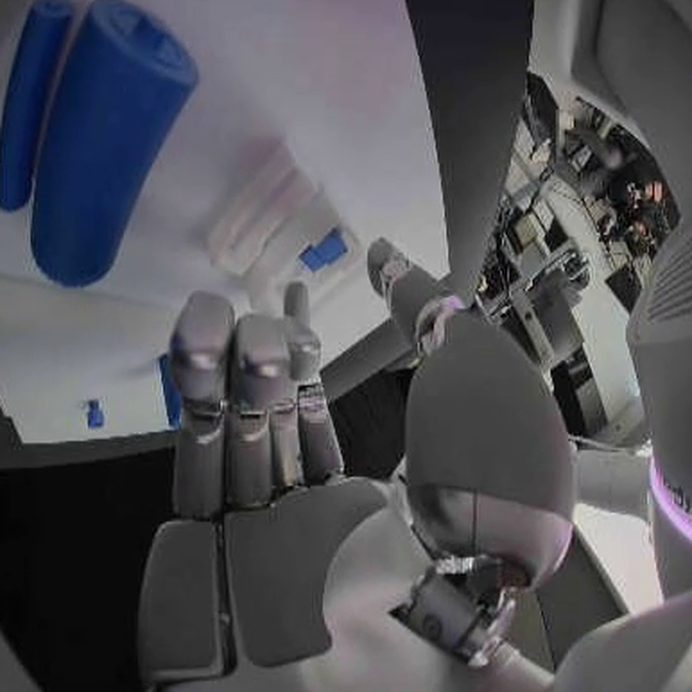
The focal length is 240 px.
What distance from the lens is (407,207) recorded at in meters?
0.162

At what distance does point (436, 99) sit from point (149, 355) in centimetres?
21.9

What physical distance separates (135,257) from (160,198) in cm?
3.1

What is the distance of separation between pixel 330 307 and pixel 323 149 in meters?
0.130

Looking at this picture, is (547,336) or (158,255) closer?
(158,255)

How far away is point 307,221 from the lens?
112mm

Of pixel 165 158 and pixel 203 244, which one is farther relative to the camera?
pixel 203 244

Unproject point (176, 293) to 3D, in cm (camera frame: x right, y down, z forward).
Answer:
(-9.9, -2.4, 11.9)

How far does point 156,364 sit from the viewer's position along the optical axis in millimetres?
149

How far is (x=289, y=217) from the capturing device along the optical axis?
0.373ft

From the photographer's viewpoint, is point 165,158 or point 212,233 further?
point 212,233

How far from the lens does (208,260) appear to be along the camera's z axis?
0.116m

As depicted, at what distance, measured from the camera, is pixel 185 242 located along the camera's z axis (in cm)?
10.0

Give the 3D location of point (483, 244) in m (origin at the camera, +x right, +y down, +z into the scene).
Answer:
(0.193, -0.114, 0.295)

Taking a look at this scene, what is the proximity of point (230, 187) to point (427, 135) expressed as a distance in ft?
0.361

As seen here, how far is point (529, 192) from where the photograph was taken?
0.876 m

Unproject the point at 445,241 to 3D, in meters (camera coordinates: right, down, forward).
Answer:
(0.105, -0.089, 0.233)

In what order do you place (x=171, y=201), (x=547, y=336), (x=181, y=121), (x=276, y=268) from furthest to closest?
(x=547, y=336) > (x=276, y=268) > (x=171, y=201) > (x=181, y=121)

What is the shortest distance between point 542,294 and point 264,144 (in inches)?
55.27

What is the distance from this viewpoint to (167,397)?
0.413 feet

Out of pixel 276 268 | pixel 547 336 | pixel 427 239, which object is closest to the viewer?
pixel 276 268

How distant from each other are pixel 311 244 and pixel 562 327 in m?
1.381

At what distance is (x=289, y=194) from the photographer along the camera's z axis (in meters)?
0.096
